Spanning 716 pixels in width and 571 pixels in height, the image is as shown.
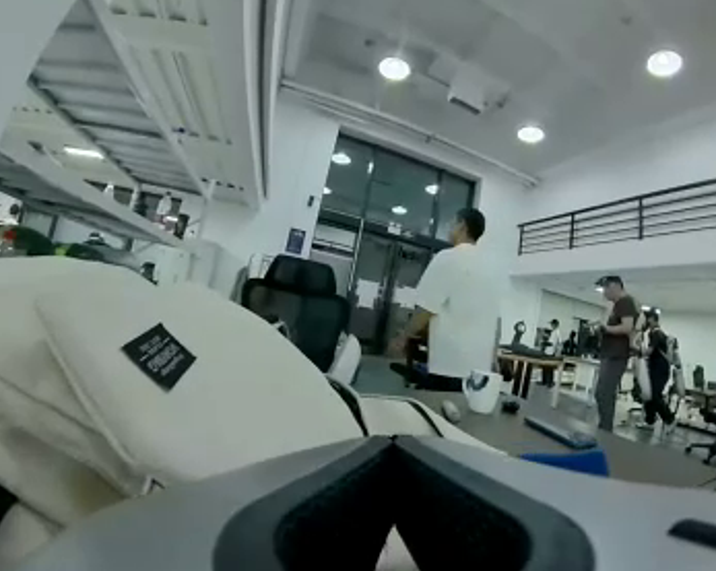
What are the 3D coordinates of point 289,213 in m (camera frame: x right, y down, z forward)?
(-1.248, -1.314, 5.584)

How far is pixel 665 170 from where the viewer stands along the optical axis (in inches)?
144.10

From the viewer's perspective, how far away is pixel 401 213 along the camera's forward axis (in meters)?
6.399

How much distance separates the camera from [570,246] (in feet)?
17.420

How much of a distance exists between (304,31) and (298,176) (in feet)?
8.247

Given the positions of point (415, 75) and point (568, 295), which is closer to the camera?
point (415, 75)

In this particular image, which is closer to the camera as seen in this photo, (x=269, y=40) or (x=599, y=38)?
(x=269, y=40)

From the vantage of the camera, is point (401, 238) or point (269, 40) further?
point (401, 238)

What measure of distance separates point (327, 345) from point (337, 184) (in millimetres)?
5170

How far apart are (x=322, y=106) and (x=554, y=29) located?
4.242 m

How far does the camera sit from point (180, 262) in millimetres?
4716

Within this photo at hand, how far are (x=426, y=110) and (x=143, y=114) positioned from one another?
6112 mm

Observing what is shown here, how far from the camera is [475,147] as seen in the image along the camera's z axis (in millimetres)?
6697

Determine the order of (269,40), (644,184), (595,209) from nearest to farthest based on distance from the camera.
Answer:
(269,40), (644,184), (595,209)

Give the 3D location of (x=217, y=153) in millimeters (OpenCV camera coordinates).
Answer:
(-1901, -1761, 3872)

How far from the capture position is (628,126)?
4.478 m

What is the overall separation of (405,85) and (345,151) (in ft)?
5.898

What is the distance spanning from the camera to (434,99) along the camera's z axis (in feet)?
18.580

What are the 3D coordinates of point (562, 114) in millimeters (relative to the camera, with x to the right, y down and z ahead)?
(4027, -3480, 5014)

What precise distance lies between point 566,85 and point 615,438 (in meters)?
6.357

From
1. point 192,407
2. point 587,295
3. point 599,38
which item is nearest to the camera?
point 192,407

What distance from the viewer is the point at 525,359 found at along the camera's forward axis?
2.747 metres

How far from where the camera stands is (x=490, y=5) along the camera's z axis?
11.508 feet
